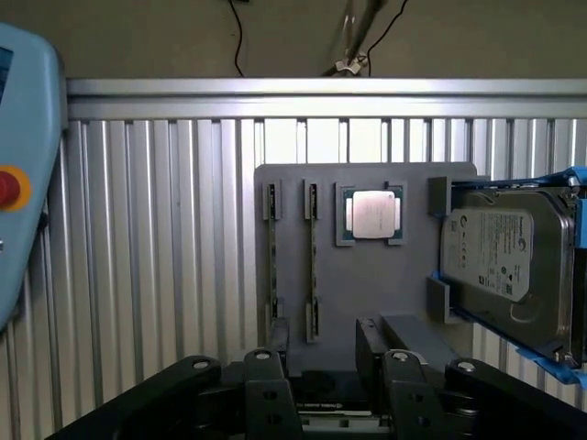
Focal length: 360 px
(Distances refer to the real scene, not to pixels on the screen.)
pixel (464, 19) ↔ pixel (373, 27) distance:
78.8 cm.
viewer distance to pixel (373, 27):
62.6 cm.
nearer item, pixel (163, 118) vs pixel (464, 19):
Pixel (163, 118).
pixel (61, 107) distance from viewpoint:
29.4 cm.
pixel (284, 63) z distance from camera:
114.7 cm.
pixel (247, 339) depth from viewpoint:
34.7 cm.
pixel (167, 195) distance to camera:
33.7 cm.
